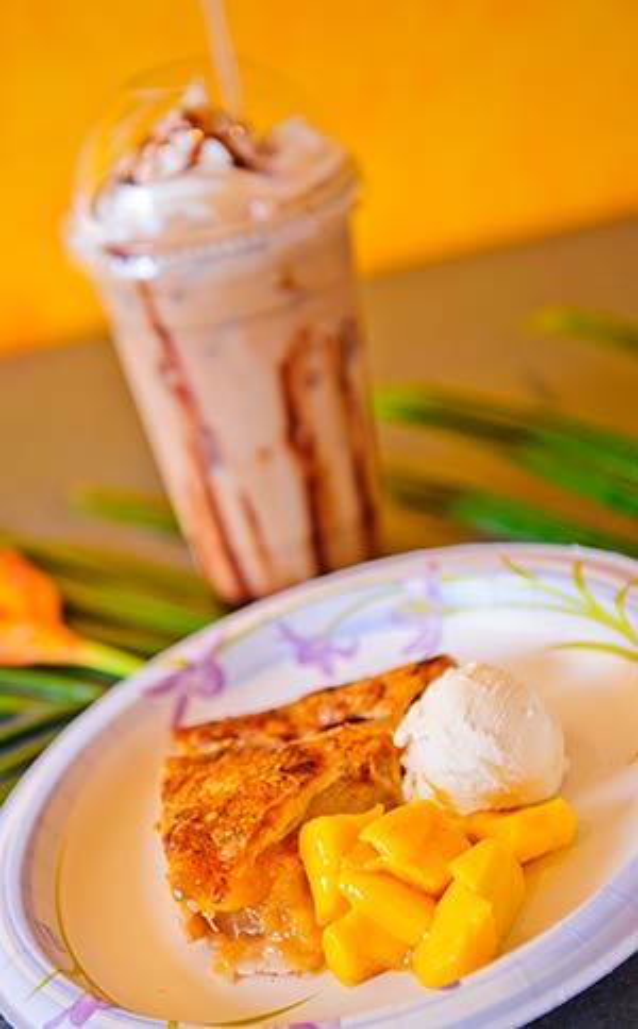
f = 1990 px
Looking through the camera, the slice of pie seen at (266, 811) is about 55.4 cm away.
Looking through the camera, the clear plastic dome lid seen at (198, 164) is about 65.9 cm away.
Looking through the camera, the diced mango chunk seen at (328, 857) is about 53.9 cm away.
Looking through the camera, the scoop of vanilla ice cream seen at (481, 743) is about 56.3 cm away.
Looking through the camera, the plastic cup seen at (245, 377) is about 68.9 cm away.
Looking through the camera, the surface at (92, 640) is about 72.2 cm away.
